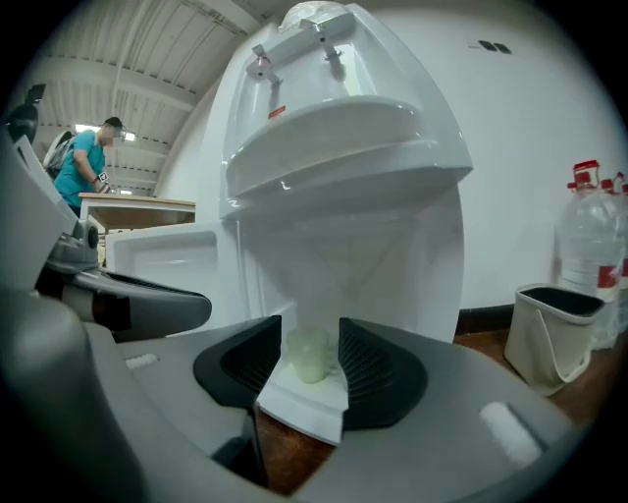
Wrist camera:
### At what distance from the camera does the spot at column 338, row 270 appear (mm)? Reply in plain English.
In camera coordinates, the spot at column 338, row 270 has a depth of 335 millimetres.

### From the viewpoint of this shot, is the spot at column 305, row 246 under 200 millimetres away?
no

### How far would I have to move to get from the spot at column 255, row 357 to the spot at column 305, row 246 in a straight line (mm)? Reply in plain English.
The distance separating the spot at column 255, row 357 and the spot at column 305, row 246 is roughly 304 millimetres.

